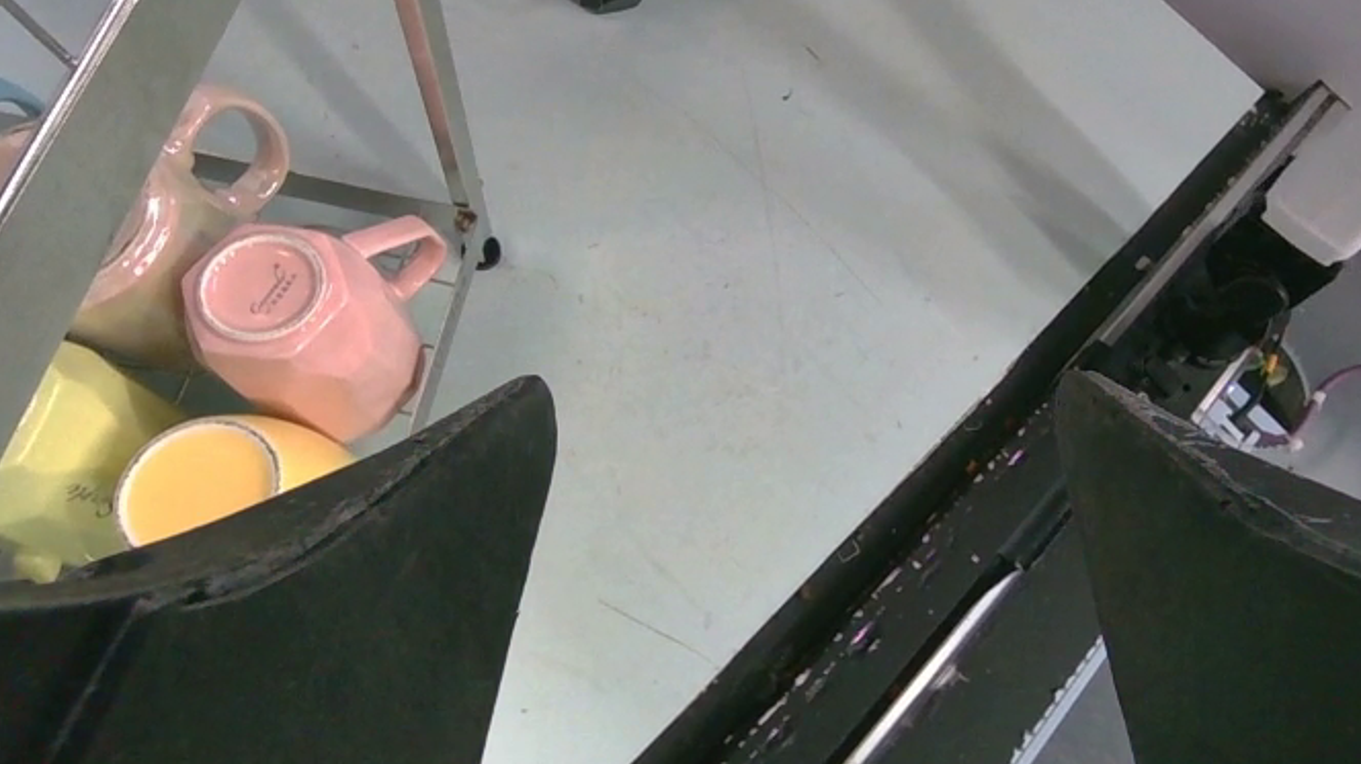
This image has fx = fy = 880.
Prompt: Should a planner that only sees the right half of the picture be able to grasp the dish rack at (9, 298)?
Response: no

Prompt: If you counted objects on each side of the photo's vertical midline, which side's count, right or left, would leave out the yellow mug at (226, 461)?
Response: right

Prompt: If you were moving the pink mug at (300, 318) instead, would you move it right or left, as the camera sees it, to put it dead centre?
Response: right

